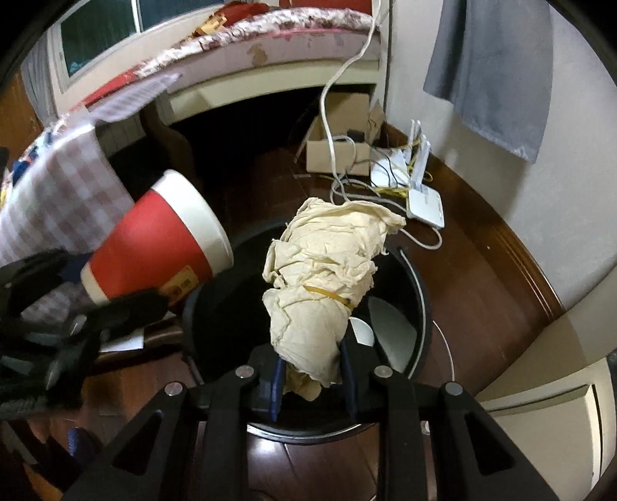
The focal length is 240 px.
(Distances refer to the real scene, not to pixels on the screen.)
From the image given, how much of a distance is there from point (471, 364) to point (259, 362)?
1.540 ft

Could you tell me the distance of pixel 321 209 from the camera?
123mm

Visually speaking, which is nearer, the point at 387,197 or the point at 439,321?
the point at 439,321

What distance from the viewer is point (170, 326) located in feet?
1.15

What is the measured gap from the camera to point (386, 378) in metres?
0.07

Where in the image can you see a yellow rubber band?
(327, 293)

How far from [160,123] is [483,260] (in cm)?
90.8

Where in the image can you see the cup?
(158, 238)

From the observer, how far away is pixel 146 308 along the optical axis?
0.282ft

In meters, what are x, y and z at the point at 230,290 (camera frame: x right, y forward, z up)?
(-0.097, 0.274, -0.030)

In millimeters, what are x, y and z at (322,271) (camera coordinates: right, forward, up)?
(5, 104, -2)

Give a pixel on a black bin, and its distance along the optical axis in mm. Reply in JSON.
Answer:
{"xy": [418, 293], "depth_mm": 206}

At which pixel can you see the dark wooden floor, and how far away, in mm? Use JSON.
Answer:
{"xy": [474, 278], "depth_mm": 472}

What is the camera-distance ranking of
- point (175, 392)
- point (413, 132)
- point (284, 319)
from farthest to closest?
1. point (413, 132)
2. point (284, 319)
3. point (175, 392)

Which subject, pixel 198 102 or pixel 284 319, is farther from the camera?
pixel 198 102

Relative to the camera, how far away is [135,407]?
0.34m

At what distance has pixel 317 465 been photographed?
29.1 centimetres

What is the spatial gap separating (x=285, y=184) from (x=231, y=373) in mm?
691

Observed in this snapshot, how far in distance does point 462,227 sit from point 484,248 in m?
0.09

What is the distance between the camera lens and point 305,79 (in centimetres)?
58.9

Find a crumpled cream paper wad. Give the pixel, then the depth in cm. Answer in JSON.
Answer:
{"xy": [327, 269], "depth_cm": 10.4}

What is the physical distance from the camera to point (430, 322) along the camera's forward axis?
0.19 meters
